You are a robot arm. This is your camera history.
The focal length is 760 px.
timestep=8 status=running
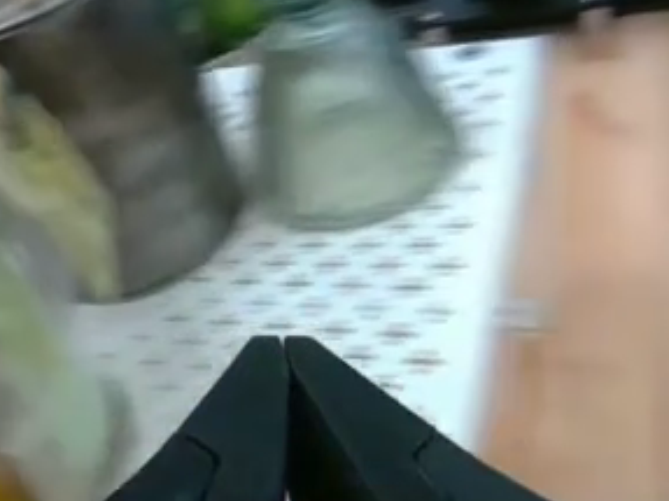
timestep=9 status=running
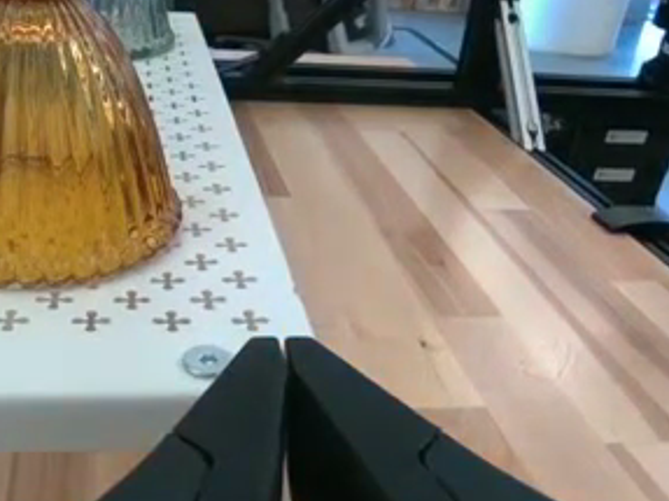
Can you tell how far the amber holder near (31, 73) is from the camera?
approx. 15.5 cm
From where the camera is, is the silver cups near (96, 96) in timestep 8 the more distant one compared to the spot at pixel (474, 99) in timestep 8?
nope
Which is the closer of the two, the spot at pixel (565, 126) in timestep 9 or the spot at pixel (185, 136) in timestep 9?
the spot at pixel (185, 136) in timestep 9
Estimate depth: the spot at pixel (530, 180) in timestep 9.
approx. 74.0 cm
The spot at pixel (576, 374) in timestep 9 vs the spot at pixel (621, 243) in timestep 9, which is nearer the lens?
the spot at pixel (576, 374) in timestep 9
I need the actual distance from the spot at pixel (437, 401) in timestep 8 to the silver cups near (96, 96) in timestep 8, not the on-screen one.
approx. 11.4 cm
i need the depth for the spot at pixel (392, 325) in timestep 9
approx. 46.9 cm
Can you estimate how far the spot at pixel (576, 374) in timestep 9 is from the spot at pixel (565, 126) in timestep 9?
approx. 45.3 cm
